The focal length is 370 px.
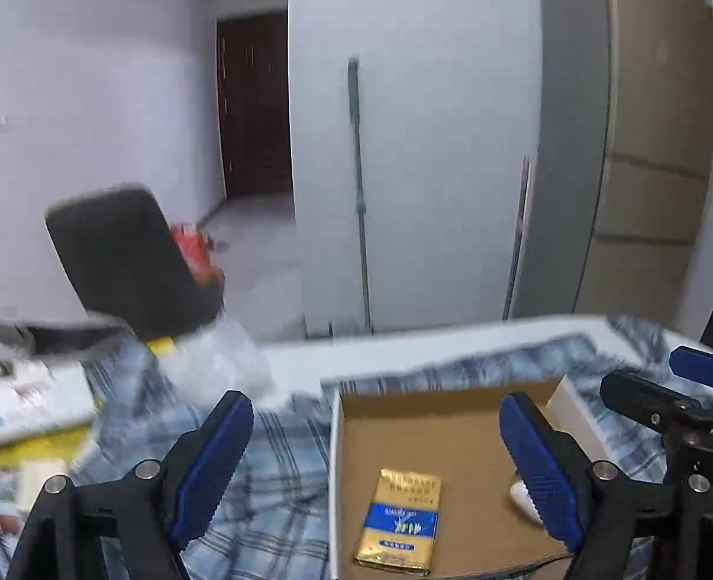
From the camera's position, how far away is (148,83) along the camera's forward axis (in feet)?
6.778

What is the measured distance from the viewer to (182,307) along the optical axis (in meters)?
0.915

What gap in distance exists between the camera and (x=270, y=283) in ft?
7.505

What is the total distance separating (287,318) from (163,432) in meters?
1.698

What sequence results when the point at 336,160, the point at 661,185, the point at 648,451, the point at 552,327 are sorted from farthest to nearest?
the point at 336,160 > the point at 661,185 > the point at 552,327 > the point at 648,451

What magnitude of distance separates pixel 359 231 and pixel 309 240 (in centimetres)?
20.1

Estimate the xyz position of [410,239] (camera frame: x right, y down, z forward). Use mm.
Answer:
(216, -201, 1431)

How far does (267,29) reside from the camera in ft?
10.060

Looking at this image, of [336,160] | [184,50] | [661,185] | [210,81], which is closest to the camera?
[661,185]

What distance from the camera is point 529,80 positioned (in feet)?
3.653

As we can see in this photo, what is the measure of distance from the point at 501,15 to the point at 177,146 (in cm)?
269.2

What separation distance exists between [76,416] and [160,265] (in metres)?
0.605

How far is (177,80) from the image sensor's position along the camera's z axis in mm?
2500

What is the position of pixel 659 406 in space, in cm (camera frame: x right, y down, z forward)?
(12.3, 4.7, 10.4)

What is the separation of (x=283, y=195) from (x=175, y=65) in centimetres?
192.9

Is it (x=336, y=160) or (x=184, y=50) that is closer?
(x=336, y=160)

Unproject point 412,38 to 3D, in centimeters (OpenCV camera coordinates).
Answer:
(18.8, -90.0, 106.7)

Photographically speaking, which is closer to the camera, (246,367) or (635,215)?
(246,367)

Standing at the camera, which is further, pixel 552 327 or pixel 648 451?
pixel 552 327

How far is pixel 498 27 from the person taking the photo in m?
1.020

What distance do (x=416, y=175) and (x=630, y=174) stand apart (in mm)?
771

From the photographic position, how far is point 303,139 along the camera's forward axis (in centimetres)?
124.8

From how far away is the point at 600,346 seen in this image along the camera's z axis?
0.443m
